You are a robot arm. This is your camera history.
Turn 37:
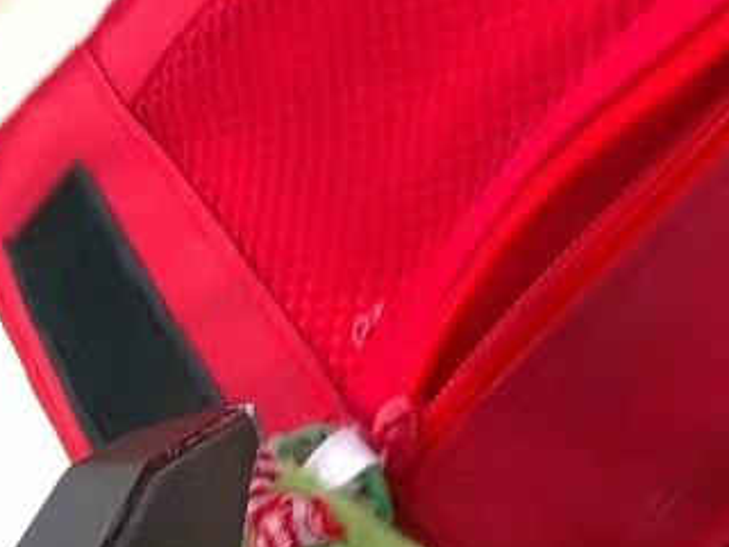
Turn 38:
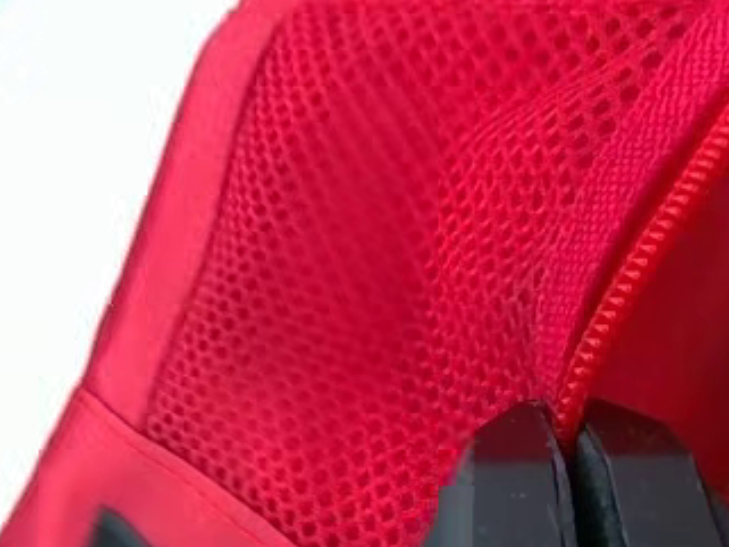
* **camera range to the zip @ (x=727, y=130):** 8.7cm
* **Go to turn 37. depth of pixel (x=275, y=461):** 10.2cm
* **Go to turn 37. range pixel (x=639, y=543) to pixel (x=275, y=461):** 4.3cm
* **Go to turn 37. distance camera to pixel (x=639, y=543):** 9.8cm
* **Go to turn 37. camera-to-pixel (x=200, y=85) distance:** 18.5cm
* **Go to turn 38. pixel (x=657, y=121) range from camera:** 9.7cm
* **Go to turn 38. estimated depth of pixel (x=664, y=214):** 8.6cm
